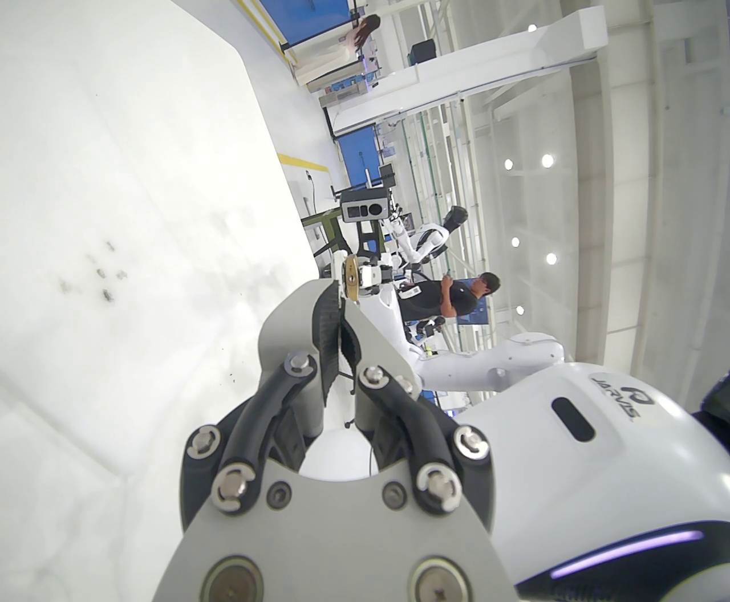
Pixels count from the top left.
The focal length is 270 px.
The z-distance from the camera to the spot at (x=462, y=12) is 3833 mm.
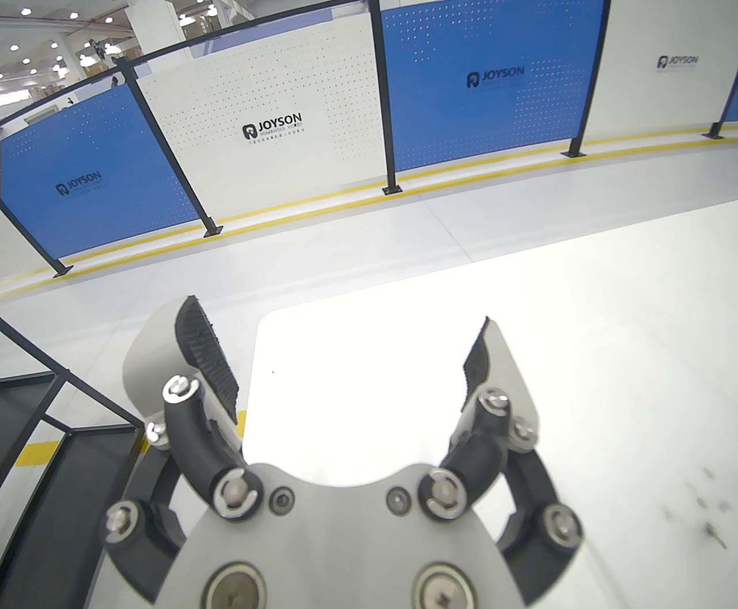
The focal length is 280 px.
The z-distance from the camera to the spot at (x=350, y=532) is 53 mm.
